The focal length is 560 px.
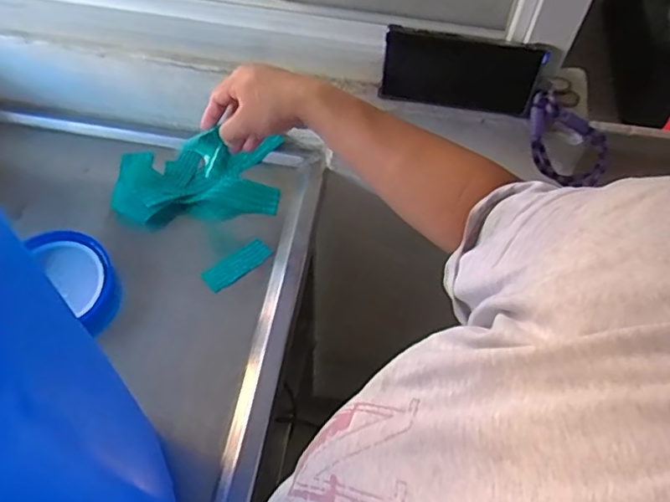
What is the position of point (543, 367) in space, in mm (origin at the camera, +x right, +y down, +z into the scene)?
(85, 47, 228)

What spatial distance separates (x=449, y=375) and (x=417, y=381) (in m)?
0.019

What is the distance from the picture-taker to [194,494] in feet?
1.727

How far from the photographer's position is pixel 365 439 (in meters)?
0.266

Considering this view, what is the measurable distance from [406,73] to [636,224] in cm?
74.7

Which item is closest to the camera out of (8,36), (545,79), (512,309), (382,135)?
(512,309)

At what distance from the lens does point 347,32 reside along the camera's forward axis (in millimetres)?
637

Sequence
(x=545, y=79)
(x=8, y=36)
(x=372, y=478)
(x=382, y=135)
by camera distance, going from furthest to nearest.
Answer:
(x=8, y=36)
(x=545, y=79)
(x=382, y=135)
(x=372, y=478)

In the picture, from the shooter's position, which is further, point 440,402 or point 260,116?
point 260,116

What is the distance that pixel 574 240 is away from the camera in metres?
0.276

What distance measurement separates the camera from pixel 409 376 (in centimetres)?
28.1

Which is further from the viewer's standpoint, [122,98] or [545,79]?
[122,98]

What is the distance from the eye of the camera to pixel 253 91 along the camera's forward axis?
20.66 inches

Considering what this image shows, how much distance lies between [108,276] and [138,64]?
264 mm

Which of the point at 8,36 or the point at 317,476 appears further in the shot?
the point at 8,36

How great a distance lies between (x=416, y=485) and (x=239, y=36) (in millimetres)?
553

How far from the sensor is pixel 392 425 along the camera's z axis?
0.263 meters

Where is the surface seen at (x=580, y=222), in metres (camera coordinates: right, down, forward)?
(0.124, -0.014, 0.286)

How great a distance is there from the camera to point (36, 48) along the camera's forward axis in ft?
2.275

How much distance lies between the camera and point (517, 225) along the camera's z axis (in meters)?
0.369

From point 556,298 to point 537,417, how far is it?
0.057 m

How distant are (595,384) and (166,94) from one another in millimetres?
643

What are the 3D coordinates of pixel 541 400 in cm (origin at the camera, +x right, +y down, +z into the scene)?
(8.1, 5.9, 22.2)
